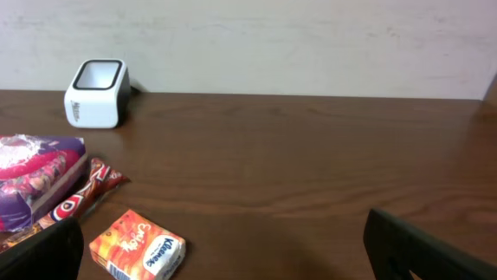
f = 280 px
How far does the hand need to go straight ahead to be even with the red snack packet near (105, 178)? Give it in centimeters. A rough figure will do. About 21 centimeters, forward only.
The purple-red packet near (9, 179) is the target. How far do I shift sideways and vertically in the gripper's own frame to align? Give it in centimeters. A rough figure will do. In the gripper's frame, pointing the fingers straight at the purple-red packet near (9, 179) calls for a shift of 20 centimeters to the left and 8 centimeters down.
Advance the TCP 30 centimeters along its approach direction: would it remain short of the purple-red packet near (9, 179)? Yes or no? no
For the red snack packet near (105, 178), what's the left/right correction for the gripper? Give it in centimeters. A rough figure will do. 13 centimeters to the left to line up with the red snack packet near (105, 178).
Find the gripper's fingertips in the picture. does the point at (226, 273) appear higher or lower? The point at (226, 273) is lower in the picture.
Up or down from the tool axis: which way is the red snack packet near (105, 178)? To aim directly at the red snack packet near (105, 178), the end effector must shift, in its own frame, down.
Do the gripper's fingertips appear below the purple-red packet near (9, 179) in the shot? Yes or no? Yes.
